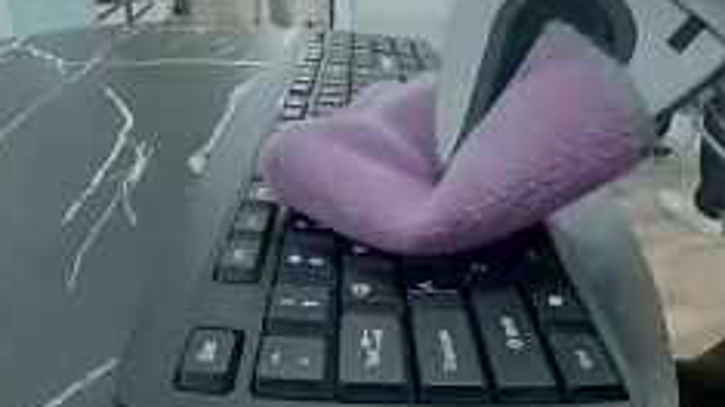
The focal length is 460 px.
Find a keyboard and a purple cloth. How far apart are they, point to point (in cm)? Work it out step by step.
Keyboard: pixel (273, 322), depth ≈ 11.7 cm
Purple cloth: pixel (569, 124), depth ≈ 12.6 cm
Difference across the image ≈ 9.8 cm
Depth difference = 12.6 − 11.7 = 0.9 cm
Total distance = √(difference across the image² + depth difference²) = √(9.8² + 0.9²) = 9.8 cm
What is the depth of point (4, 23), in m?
0.674
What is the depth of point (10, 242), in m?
0.162
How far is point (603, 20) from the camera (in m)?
0.154
